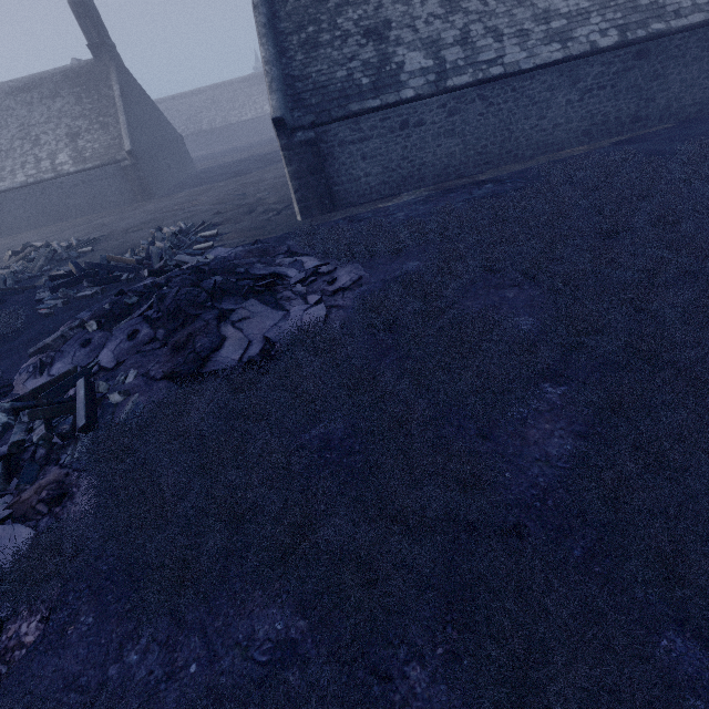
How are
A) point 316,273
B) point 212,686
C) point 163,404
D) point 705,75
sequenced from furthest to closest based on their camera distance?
point 705,75, point 316,273, point 163,404, point 212,686

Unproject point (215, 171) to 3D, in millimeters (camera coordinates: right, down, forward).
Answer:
(-12979, -17116, 33094)

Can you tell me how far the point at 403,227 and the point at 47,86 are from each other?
33.8 meters

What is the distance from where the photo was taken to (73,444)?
5324 mm

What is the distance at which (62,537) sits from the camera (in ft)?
13.0

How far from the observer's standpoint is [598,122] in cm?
1310

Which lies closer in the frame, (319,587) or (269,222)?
(319,587)

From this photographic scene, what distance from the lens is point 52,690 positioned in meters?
3.03

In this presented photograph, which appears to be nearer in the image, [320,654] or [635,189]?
[320,654]

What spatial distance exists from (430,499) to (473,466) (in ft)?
1.80

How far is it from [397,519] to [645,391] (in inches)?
119

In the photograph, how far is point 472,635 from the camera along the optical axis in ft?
8.61

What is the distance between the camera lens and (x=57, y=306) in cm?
1106

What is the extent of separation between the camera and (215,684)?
2.84 m

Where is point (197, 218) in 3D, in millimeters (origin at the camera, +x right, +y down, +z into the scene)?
(-7724, -6687, 17469)

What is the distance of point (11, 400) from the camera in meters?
6.50

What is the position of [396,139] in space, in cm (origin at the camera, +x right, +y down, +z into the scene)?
(146, -760, 1250)

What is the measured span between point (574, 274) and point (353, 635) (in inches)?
231

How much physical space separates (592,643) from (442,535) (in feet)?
3.77

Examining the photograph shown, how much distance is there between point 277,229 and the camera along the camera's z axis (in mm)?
12953

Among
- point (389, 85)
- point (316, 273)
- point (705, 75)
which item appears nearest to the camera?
point (316, 273)

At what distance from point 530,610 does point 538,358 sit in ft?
9.27

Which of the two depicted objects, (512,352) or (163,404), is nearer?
(512,352)
